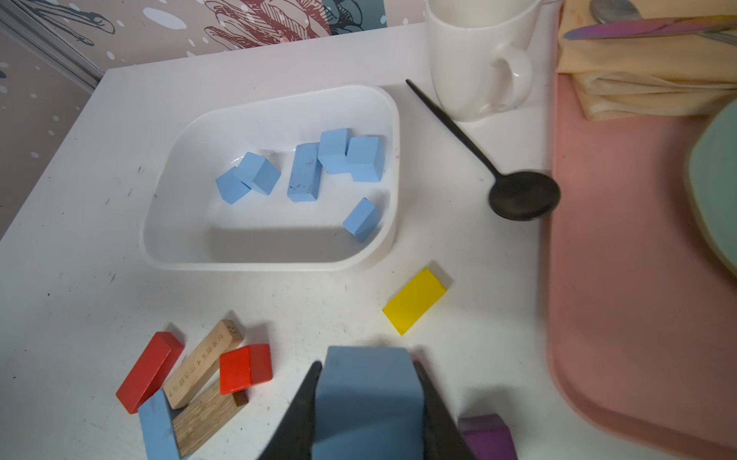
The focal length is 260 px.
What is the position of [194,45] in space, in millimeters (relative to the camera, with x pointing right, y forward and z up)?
(-306, 460, 302)

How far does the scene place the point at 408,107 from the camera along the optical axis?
0.970 ft

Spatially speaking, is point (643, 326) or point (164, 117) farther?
point (164, 117)

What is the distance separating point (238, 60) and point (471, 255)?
0.445 metres

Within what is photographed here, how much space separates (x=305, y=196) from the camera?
10.65 inches

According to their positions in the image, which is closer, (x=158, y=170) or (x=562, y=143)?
(x=562, y=143)

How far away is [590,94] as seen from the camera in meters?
0.231

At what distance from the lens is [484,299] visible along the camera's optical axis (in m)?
0.209

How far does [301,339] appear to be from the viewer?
235mm

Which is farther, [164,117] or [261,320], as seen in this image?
[164,117]

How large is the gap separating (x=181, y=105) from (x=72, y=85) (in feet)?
1.149

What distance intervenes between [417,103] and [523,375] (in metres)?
0.261

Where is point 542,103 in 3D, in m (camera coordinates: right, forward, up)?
(0.174, 0.255, 0.114)

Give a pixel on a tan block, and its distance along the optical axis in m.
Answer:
(203, 363), 0.236 m

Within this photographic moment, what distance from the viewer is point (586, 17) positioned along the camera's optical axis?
25.7 cm

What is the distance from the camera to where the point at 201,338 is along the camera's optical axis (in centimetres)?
26.2

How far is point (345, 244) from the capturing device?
25.5cm

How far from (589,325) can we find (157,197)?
38.4 cm
